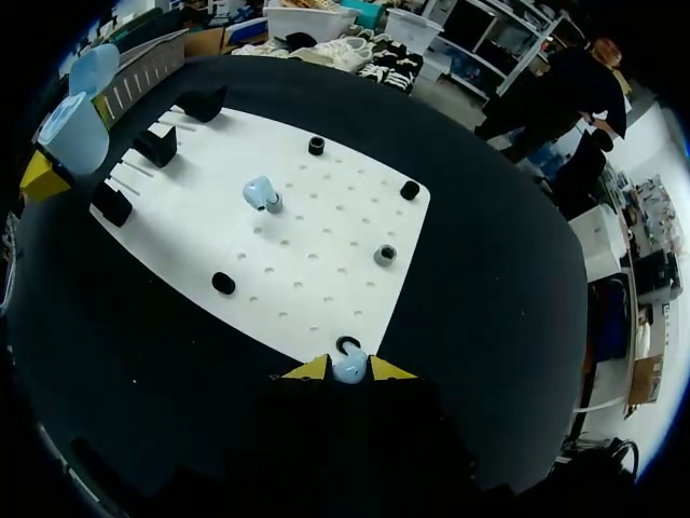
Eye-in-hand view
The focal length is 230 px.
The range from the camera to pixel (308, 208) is 148 mm.
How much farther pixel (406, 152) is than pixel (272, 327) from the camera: 72 mm.
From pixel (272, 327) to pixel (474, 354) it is 152 mm.
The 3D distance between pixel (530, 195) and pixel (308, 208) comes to 317 mm.
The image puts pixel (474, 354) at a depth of 154 mm.
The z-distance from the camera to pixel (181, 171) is 134 mm.
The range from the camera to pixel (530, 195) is 243 mm.
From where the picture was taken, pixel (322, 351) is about 126 mm away.
